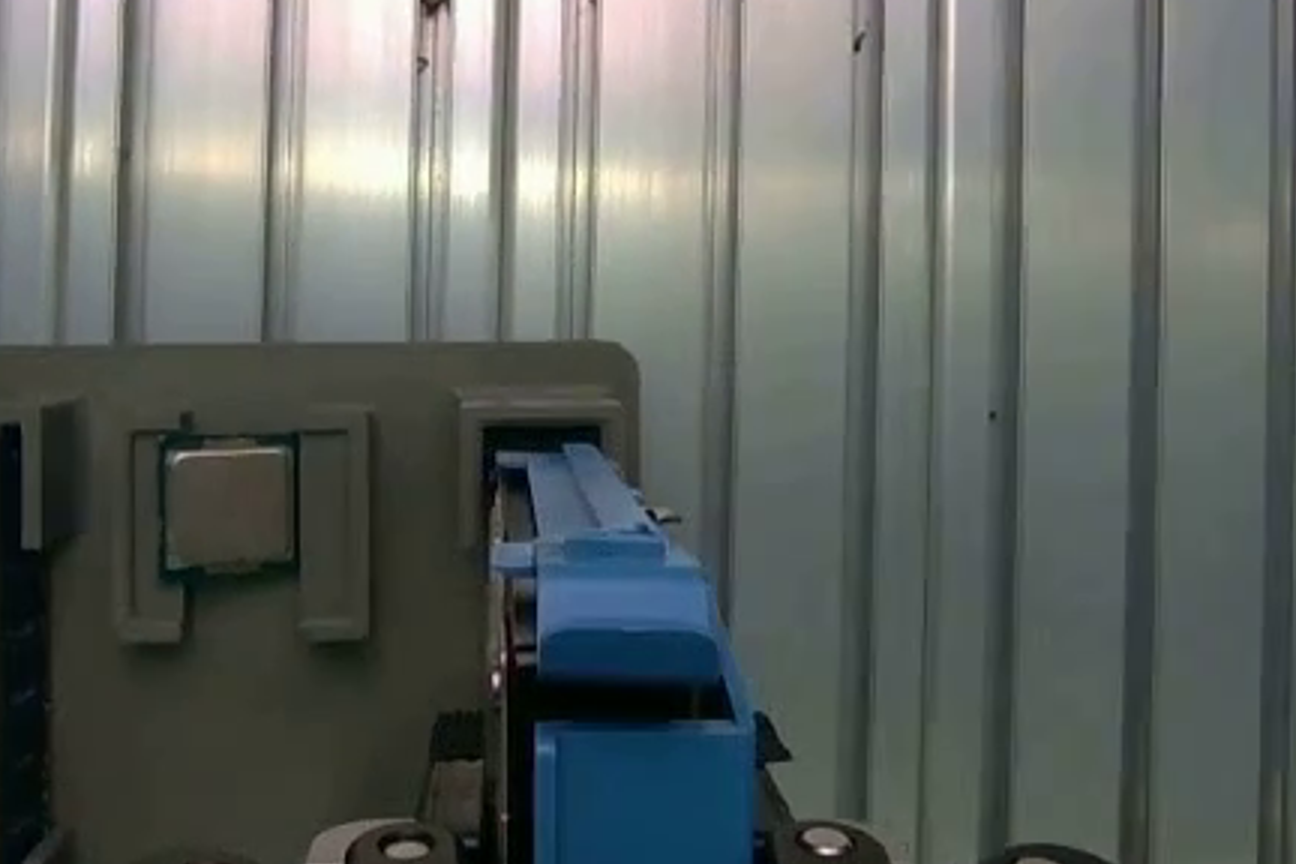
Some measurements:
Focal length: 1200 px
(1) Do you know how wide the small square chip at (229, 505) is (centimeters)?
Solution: Probably around 3 centimeters.
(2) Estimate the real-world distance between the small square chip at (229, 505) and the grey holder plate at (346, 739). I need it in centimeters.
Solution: That's roughly 7 centimeters.
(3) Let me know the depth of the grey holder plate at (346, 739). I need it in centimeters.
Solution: The grey holder plate at (346, 739) sits about 31 centimeters away.
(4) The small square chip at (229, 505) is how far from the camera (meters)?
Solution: Roughly 0.30 meters.
